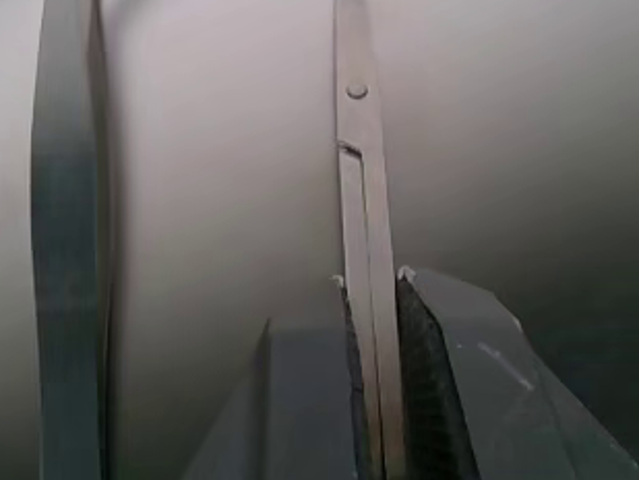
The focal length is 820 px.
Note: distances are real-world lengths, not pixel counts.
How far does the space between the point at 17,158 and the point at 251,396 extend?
0.062 m

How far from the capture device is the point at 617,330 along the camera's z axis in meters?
0.107

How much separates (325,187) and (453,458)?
1.95 inches

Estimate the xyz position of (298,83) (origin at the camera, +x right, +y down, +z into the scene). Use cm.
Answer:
(-0.3, -2.2, 11.7)

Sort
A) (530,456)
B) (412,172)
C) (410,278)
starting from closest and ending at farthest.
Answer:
(530,456)
(410,278)
(412,172)

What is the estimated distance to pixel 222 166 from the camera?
112 millimetres

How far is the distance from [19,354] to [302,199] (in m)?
0.042

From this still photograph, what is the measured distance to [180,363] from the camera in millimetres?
102

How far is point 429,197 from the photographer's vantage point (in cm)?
11.0

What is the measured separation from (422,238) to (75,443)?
2.00 inches

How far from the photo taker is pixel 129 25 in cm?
12.1

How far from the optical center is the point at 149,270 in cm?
10.5

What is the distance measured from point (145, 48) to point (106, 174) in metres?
0.022

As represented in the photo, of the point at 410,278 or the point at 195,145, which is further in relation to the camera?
the point at 195,145

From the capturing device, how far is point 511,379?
2.89 inches

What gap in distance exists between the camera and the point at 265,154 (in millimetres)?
113

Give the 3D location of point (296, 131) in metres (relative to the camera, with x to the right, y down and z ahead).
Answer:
(-0.003, -0.015, 0.114)

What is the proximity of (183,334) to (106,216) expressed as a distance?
1.9 cm

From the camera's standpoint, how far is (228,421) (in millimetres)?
73

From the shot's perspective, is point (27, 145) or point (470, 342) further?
point (27, 145)

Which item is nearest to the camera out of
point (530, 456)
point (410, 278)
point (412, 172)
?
point (530, 456)

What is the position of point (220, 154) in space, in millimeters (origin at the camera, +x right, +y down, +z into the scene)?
(-14, -12, 113)

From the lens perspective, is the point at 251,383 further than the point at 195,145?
No
